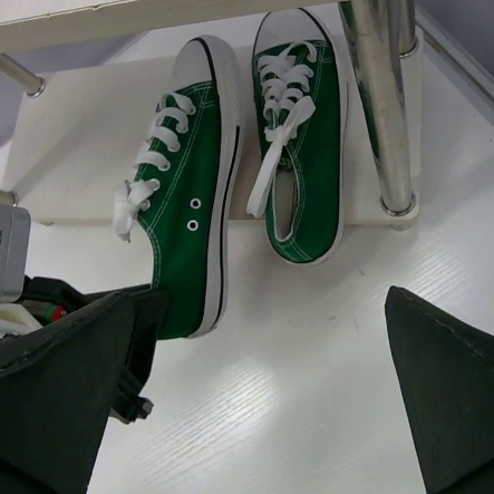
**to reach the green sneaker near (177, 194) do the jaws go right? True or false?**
False

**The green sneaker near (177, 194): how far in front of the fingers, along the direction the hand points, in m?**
About 0.166 m, forward only.

